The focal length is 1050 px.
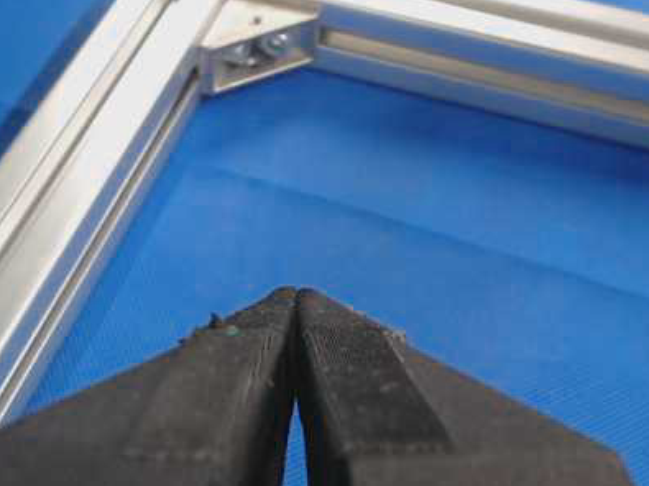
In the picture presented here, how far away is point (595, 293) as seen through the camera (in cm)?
29.0

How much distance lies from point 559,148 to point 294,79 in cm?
8.8

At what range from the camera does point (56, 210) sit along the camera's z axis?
0.894 ft

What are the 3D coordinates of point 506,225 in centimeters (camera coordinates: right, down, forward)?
(5.3, -0.5, 30.5)

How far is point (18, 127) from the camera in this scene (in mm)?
323

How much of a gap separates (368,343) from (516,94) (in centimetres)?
23.2

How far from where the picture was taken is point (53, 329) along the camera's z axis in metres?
0.26

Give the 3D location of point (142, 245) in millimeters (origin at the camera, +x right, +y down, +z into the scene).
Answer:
(-51, 1, 292)

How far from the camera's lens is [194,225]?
11.72 inches

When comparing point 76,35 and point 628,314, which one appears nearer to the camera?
point 628,314

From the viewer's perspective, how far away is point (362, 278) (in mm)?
288

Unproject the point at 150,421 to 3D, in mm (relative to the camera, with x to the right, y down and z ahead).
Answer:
(-14, 14, 83)

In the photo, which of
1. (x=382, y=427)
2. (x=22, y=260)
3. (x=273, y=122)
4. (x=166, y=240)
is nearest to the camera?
(x=382, y=427)

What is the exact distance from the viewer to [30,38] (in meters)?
0.35

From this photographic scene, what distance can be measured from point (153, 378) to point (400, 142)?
0.24m

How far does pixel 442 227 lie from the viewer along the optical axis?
0.30m

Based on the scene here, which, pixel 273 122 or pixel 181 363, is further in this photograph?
pixel 273 122

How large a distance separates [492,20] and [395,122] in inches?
1.69

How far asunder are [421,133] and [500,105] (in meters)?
0.03

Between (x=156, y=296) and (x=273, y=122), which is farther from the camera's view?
(x=273, y=122)

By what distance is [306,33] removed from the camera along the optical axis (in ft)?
1.11

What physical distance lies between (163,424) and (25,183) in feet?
0.69

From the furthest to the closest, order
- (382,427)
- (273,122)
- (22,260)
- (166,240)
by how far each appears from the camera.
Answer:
(273,122), (166,240), (22,260), (382,427)
